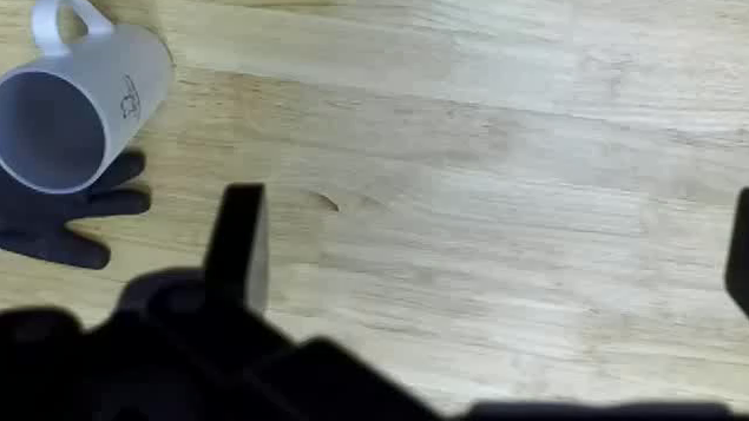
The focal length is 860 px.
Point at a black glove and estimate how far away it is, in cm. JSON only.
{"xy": [25, 214], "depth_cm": 70.1}
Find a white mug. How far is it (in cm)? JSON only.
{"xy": [61, 135], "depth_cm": 60.2}
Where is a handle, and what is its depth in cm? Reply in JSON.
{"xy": [51, 43], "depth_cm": 53.3}
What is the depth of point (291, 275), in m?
0.691
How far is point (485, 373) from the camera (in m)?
0.692
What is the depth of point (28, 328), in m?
0.106
